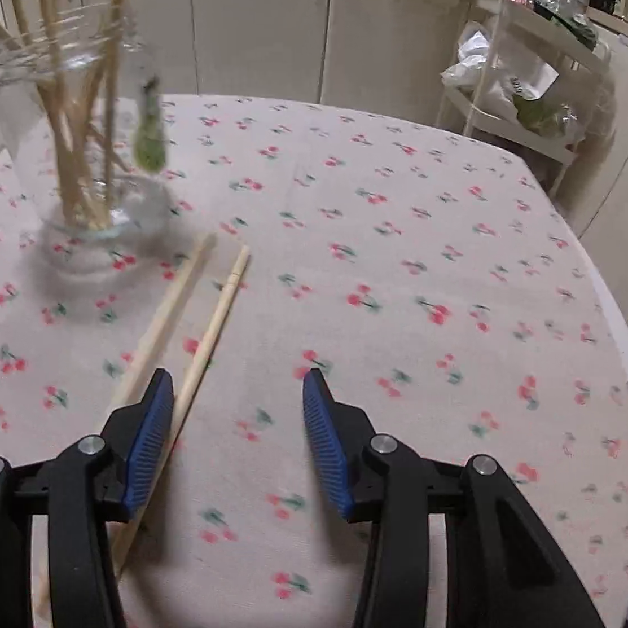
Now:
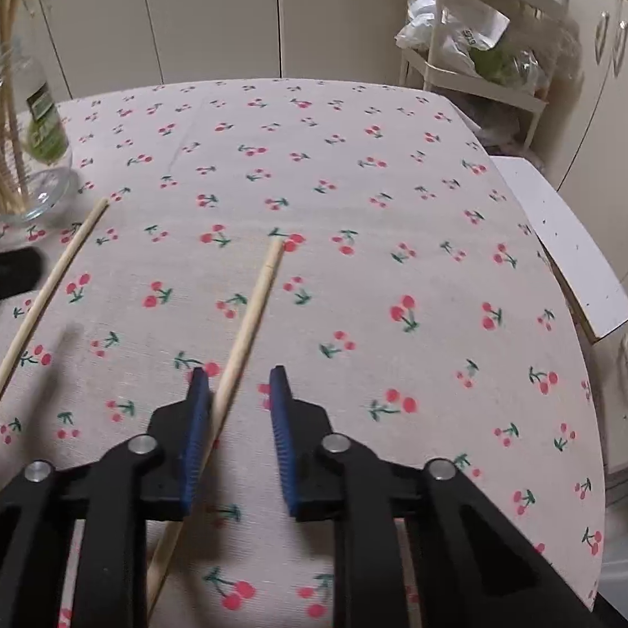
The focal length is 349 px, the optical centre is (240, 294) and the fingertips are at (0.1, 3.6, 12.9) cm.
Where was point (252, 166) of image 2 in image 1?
[378, 217]
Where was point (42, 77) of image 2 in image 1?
[148, 63]
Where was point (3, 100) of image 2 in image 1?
[99, 81]
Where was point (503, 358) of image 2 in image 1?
[571, 427]
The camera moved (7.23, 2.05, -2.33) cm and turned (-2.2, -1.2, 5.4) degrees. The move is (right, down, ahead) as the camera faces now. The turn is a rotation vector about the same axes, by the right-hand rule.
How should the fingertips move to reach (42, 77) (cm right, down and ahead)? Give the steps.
Same point in image 1: (148, 63)
Lens distortion: too large to triangulate
Estimated depth ~ 15.4 cm
Right of the camera ~ -12.0 cm
Down from the camera ~ -13.1 cm
Offset = (right, down, depth) - fingertips = (-12.0, -13.1, 15.4) - (0.1, 3.6, 12.9) = (-12.1, -16.7, 2.5) cm
Would closing now pinch that exact spot? no
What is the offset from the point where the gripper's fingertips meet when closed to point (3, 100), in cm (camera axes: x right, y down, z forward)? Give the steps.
Same point in image 1: (99, 81)
Lens distortion: too large to triangulate
Estimated depth ~ 13.6 cm
Right of the camera ~ -13.1 cm
Down from the camera ~ -10.8 cm
Offset = (right, down, depth) - fingertips = (-13.1, -10.8, 13.6) - (0.1, 3.6, 12.9) = (-13.2, -14.4, 0.7) cm
Would closing now pinch that exact spot? no
